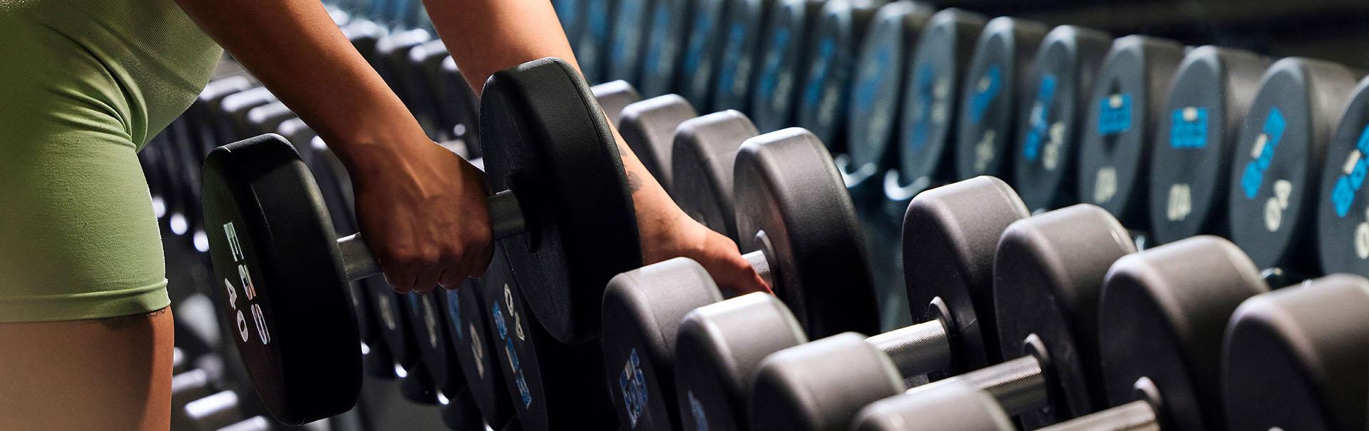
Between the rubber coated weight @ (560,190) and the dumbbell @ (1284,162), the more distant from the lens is the dumbbell.
